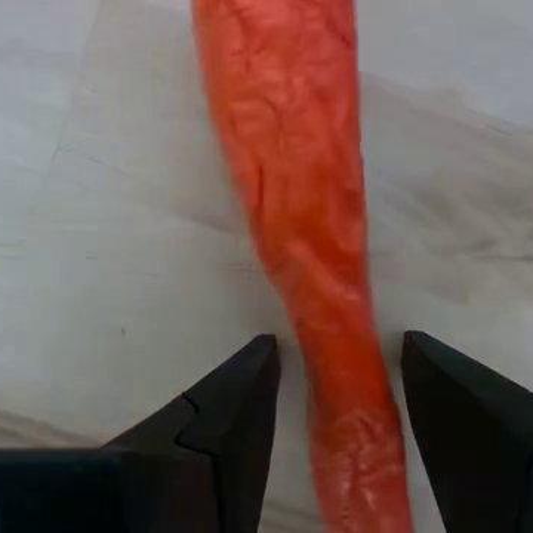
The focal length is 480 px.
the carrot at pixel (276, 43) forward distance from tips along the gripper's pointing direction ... 8 mm
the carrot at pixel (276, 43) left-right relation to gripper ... left
